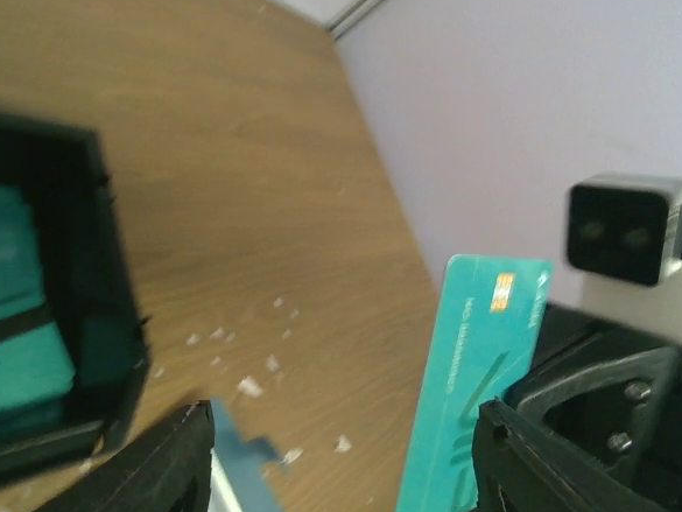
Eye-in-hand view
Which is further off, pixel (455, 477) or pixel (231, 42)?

Pixel (231, 42)

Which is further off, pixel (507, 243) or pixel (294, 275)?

Pixel (507, 243)

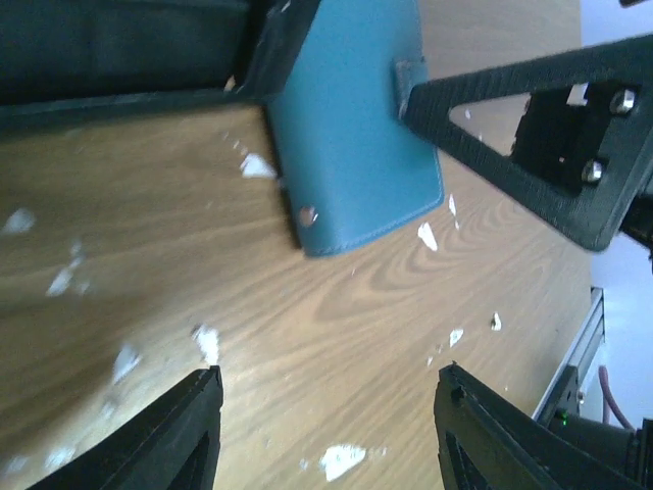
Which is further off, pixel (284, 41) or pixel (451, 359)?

Pixel (451, 359)

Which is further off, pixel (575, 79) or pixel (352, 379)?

Pixel (352, 379)

